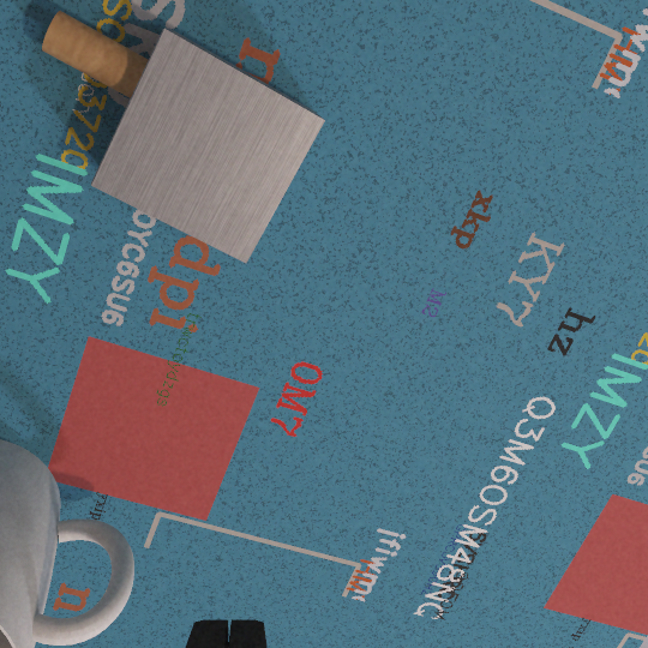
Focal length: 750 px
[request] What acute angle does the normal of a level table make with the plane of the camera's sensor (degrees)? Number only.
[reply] 67
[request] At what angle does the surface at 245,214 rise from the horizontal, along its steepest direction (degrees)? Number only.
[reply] 0
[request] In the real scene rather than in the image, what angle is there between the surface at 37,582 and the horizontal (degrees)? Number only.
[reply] 89
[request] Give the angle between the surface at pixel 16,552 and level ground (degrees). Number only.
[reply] 88
